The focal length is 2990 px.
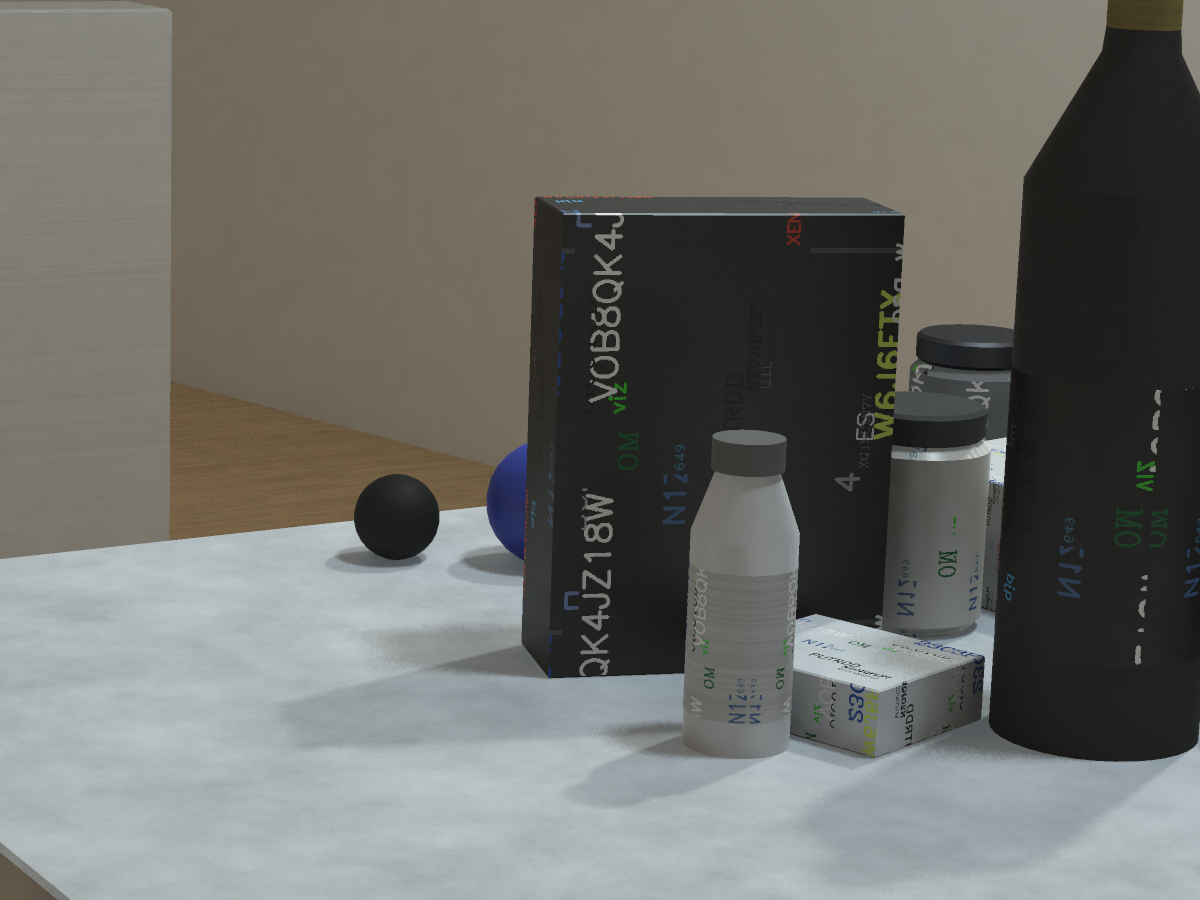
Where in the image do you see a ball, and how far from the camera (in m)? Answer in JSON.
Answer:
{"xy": [396, 516], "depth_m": 1.484}

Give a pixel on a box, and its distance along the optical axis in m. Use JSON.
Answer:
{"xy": [878, 687], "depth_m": 1.215}

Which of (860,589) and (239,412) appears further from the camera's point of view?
(239,412)

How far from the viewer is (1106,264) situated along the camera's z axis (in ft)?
3.881

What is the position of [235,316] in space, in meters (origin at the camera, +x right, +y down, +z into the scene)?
(-0.703, -0.258, 5.767)

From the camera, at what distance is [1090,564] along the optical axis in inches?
47.54

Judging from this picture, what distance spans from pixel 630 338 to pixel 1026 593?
203 mm

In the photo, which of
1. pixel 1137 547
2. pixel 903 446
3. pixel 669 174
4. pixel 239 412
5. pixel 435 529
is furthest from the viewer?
pixel 239 412

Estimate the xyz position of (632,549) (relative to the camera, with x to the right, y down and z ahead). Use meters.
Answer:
(0.014, 0.044, 1.308)

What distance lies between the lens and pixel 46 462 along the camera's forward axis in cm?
363.4

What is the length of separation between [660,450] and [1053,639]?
194mm

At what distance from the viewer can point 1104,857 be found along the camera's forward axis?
110.9 cm

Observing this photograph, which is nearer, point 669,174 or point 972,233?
point 972,233

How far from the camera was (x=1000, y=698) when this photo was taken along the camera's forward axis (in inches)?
49.21

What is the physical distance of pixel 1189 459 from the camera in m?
1.204

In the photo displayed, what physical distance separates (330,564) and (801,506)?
284mm

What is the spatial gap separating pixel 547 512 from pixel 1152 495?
0.876 feet

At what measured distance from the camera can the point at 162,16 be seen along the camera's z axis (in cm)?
360.1

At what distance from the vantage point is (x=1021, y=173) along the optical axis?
437.0 centimetres
